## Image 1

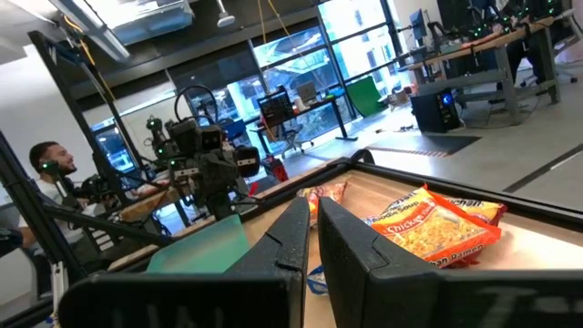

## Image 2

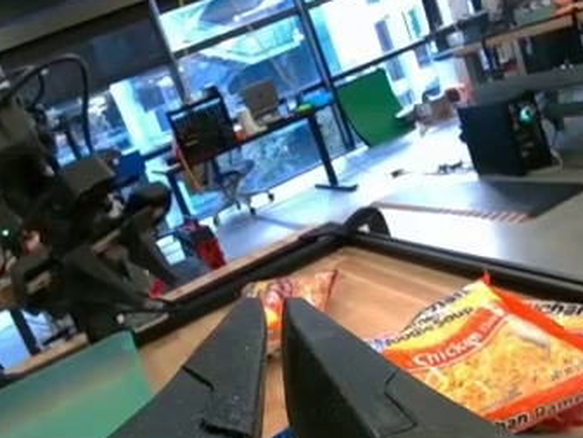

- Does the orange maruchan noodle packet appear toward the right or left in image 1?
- Right
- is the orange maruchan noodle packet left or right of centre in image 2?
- Right
